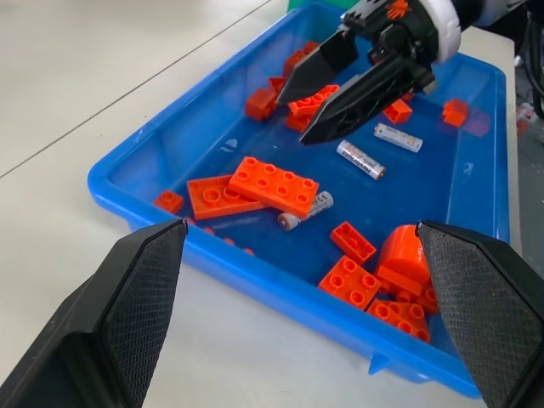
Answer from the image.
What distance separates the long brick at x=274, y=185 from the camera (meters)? I'd estimate 0.234 m.
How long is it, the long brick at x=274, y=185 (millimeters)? Roughly 56 mm.
